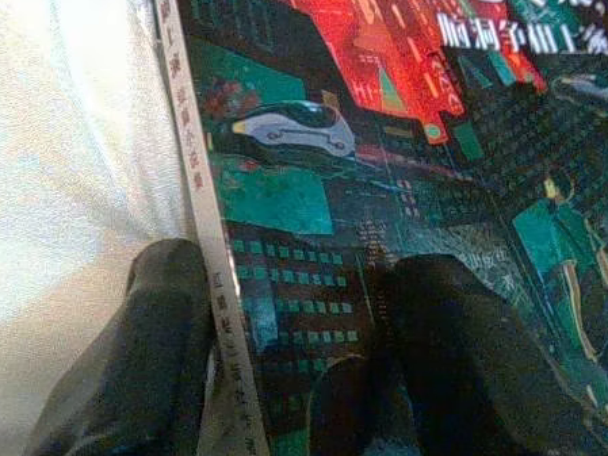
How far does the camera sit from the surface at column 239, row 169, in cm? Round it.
I'd say 9 cm.
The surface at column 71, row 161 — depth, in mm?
The camera is 89 mm from the surface at column 71, row 161.
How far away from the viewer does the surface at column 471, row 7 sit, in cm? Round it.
Depth: 14 cm.
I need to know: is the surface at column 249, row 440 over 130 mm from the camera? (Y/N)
N
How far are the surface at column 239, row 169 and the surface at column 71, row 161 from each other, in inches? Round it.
Straight line: 1 in.
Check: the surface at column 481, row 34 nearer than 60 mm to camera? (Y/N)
N
